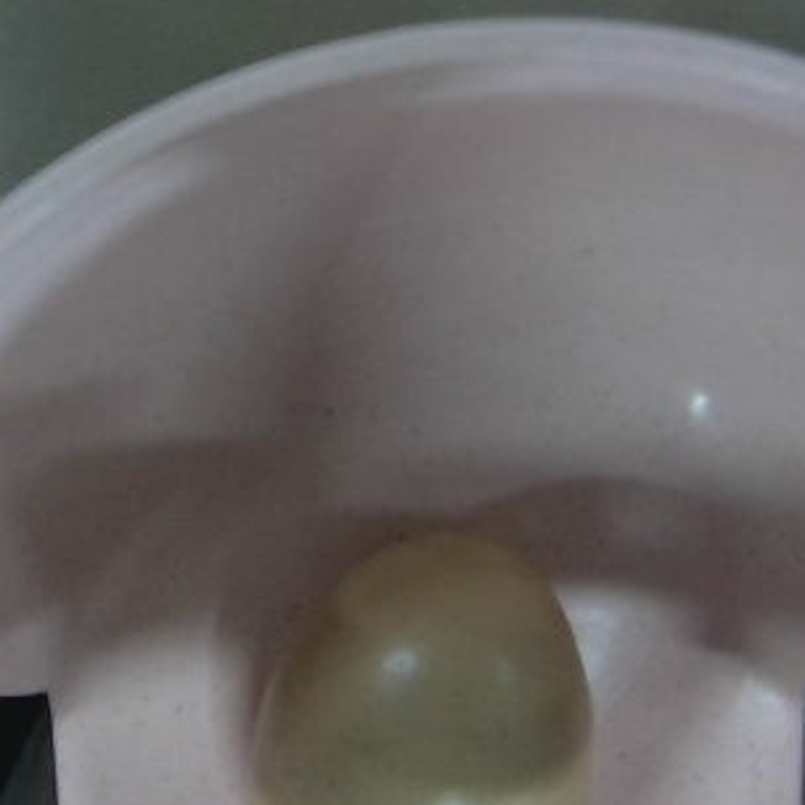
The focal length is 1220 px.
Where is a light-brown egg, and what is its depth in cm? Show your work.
Position in the image: (425, 713)
Endpoints: (260, 722), (591, 722)
Span in pixels = 591 - 260 = 331 px
Actual span: about 4.2 cm
Distance from the camera = focal length * actual span / span in pixels = 1220 * 4.2 / 331 = 15.5 cm
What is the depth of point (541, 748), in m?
0.15
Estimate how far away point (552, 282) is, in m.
0.16
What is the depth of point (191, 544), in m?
0.17
